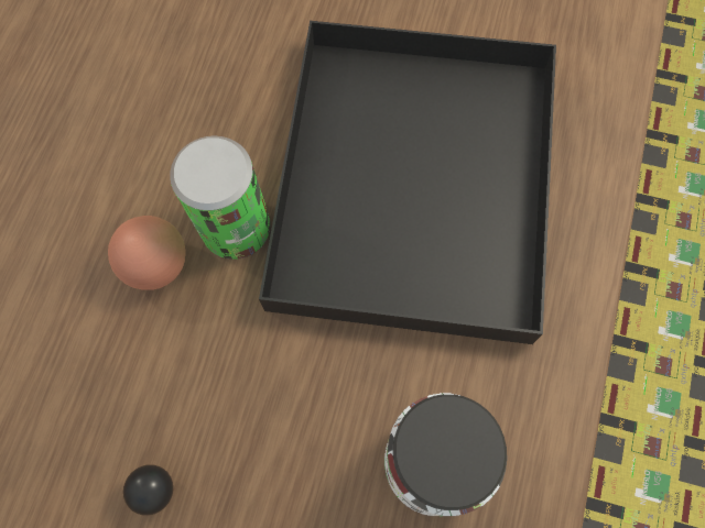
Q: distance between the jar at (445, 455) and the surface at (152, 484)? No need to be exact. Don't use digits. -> twenty-four centimetres
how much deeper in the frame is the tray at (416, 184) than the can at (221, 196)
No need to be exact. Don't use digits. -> thirteen centimetres
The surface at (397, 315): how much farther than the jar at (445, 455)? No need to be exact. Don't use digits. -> twelve centimetres
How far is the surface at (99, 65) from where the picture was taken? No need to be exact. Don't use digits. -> seventy-five centimetres
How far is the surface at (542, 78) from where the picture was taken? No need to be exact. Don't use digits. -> seventy-three centimetres
